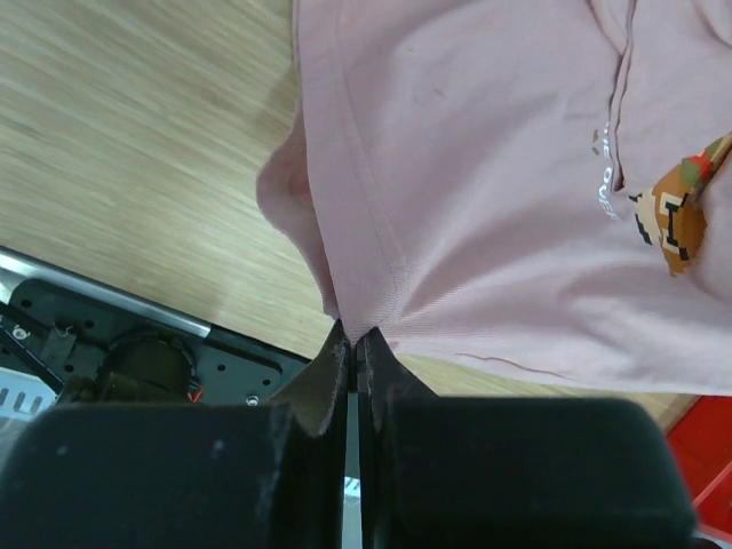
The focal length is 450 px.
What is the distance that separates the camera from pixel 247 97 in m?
0.300

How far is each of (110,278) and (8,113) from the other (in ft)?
0.384

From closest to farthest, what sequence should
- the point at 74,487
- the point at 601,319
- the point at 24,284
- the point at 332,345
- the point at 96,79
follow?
the point at 74,487
the point at 332,345
the point at 96,79
the point at 24,284
the point at 601,319

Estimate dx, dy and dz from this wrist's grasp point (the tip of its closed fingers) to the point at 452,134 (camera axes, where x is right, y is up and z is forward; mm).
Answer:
(62, 116, 158)

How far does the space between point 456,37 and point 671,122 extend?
0.210 m

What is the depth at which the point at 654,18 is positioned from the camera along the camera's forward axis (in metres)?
0.337

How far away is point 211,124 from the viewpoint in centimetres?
30.0

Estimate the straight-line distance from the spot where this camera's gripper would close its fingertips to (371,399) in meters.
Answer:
0.066

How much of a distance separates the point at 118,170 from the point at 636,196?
1.346ft

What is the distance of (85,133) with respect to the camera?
28.2 centimetres

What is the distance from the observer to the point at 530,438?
0.033 metres

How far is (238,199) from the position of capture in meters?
0.324

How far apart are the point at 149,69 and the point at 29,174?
0.102 m

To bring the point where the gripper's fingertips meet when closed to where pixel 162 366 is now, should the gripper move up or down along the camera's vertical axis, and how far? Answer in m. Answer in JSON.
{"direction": "down", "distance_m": 0.044}

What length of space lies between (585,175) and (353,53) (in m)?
0.207

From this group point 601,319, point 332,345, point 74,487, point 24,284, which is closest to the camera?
point 74,487

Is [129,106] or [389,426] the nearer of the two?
[389,426]

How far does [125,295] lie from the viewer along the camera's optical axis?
328 mm

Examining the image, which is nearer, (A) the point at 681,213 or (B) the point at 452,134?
(B) the point at 452,134

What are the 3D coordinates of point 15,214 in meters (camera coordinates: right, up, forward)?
(-0.229, 0.041, 0.289)

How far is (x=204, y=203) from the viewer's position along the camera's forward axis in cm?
31.8

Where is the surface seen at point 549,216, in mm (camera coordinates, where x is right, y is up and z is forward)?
(142, 47, 348)

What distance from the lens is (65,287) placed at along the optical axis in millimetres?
316

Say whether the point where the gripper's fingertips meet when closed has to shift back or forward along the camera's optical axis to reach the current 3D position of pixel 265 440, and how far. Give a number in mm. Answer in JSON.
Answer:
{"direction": "back", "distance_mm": 117}

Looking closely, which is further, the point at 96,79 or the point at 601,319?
the point at 601,319

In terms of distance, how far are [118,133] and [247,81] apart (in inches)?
3.53

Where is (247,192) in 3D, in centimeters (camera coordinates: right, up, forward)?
(-8.6, 6.1, 32.4)
